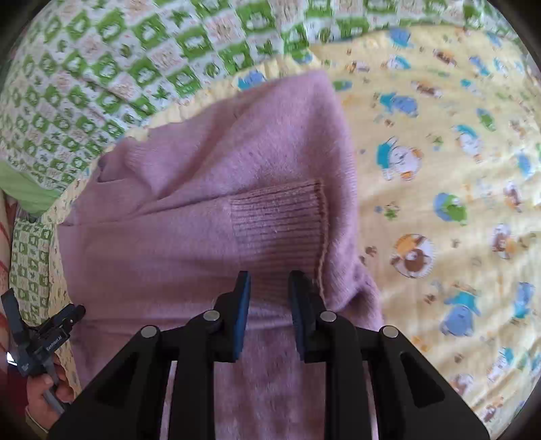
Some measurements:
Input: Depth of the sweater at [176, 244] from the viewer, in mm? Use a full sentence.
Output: The distance between the lens and the sweater at [176, 244] is 134 mm.
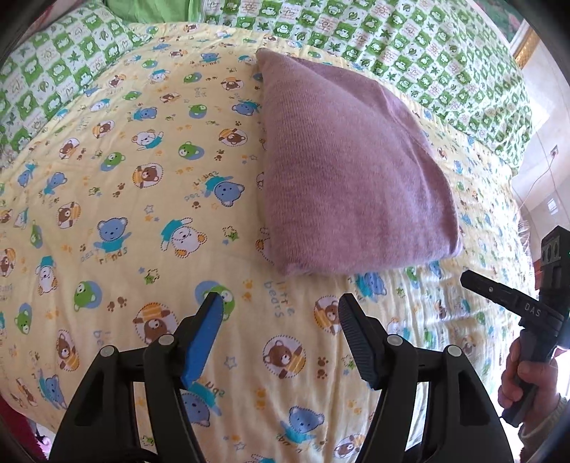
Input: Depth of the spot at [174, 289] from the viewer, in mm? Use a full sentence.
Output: The distance between the lens and the spot at [174, 289] is 146 mm.
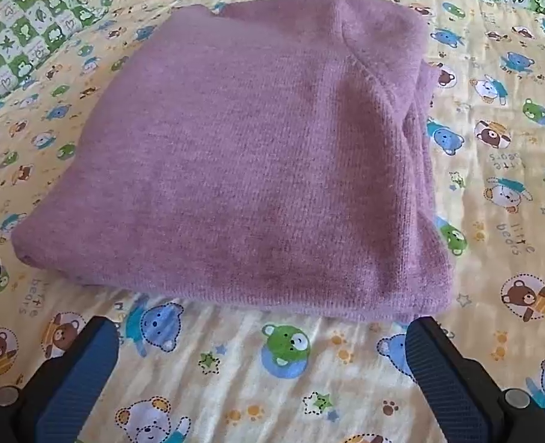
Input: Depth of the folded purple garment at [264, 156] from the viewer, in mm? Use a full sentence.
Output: The distance between the lens and the folded purple garment at [264, 156] is 175 mm.
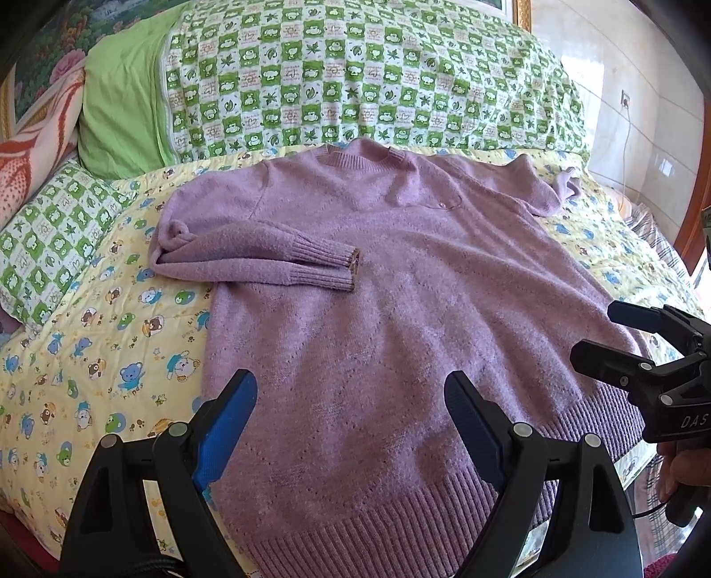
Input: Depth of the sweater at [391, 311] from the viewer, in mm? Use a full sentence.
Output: The distance between the lens and the sweater at [391, 311] is 287 mm.
